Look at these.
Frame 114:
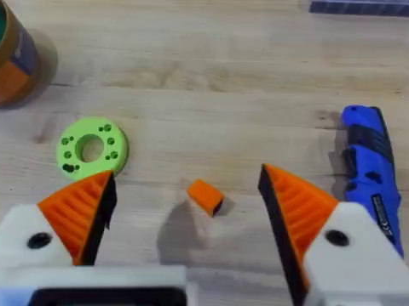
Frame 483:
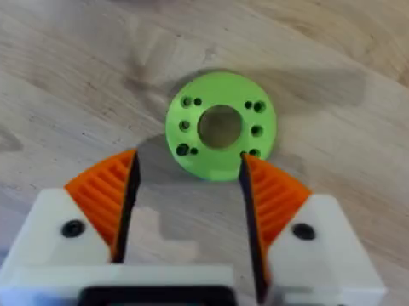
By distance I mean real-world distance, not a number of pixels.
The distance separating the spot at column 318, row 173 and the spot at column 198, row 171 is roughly 10.8 cm.
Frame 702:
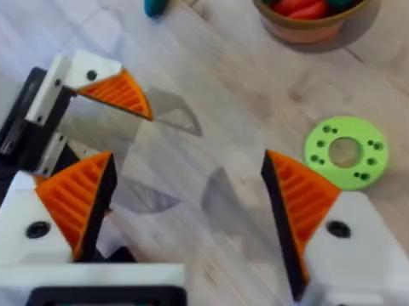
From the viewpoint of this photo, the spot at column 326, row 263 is 9.5 cm away.
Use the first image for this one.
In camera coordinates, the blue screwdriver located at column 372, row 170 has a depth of 35.9 cm.
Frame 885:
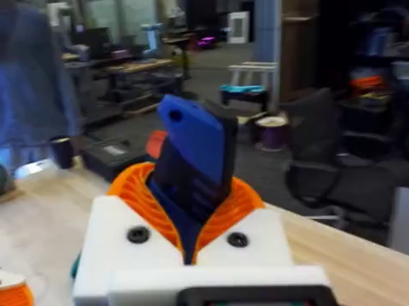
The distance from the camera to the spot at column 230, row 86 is 370.8 cm.
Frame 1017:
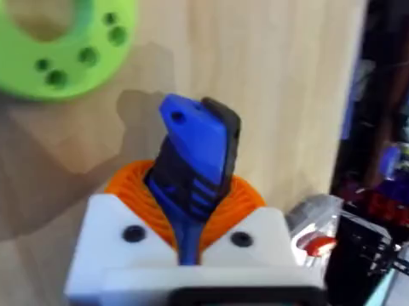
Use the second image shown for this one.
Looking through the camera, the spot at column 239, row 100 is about 25.1 cm away.
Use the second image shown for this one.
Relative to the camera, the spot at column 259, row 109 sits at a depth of 26.0 cm.
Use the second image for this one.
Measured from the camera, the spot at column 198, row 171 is 25.9 cm away.
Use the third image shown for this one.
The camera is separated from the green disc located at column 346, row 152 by 39.5 cm.
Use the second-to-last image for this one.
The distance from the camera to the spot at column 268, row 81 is 364.4 cm.
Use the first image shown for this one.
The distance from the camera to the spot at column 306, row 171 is 39.7 cm.
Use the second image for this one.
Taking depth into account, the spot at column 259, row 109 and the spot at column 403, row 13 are 14.2 cm apart.
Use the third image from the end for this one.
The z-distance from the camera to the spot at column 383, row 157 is 37.2 cm.
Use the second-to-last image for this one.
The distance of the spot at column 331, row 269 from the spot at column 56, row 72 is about 148.1 cm.
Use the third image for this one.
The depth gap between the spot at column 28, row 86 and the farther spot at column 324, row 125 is 11.2 cm.
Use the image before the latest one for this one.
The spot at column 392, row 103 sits 282.5 cm from the camera.
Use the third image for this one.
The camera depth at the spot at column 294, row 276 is 10.5 cm.
